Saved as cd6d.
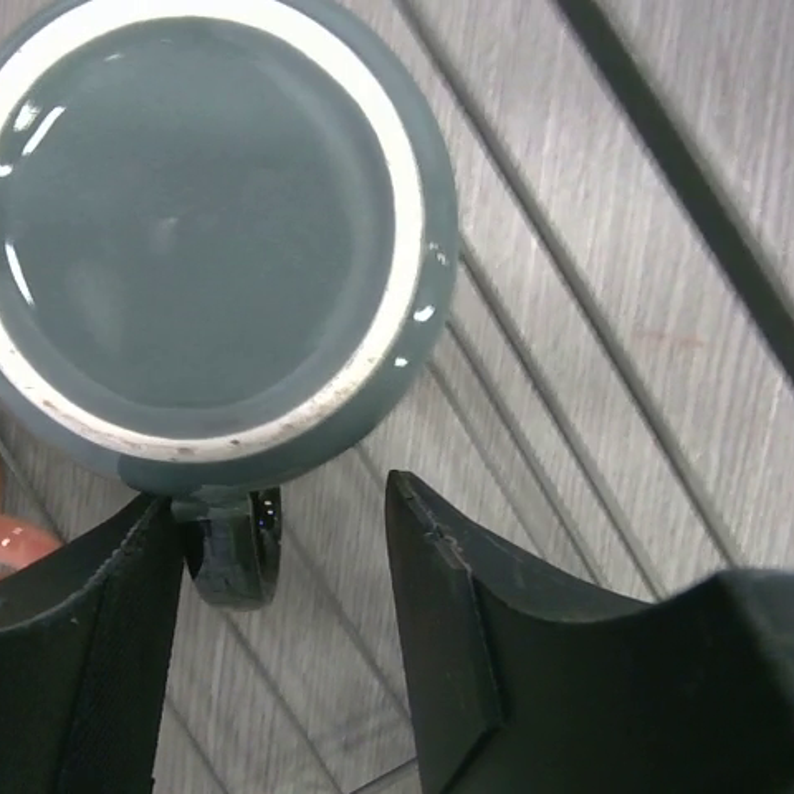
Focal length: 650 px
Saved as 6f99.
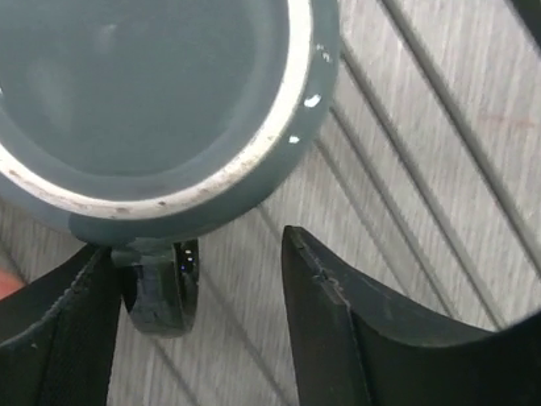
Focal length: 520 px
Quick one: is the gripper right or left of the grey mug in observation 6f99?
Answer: right
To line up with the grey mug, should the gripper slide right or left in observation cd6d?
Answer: left
